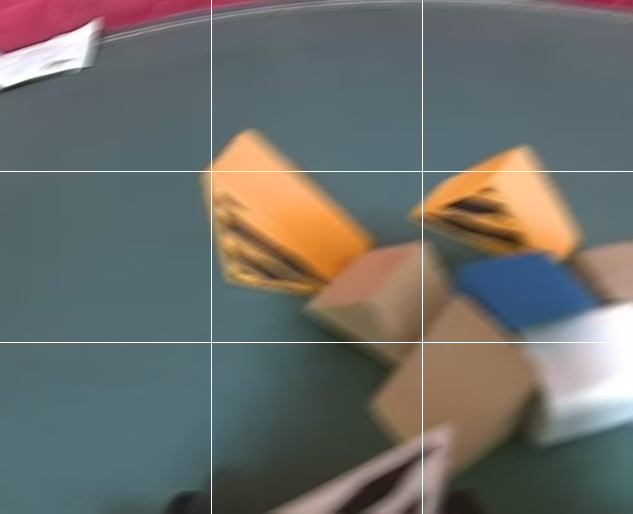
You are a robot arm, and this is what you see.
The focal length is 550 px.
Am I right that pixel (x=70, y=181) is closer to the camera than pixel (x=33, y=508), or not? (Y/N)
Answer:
N
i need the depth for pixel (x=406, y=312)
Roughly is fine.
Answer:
Around 151 mm.
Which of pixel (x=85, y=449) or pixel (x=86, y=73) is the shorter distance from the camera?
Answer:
Pixel (x=85, y=449) is closer to the camera.
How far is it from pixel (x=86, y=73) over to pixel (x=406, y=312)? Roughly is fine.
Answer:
Somewhere around 338 mm.
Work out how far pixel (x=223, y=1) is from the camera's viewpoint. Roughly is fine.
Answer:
491 mm, roughly.
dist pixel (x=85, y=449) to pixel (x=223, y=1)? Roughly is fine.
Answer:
About 466 mm apart.
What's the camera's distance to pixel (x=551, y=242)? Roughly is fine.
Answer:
Approximately 183 mm.
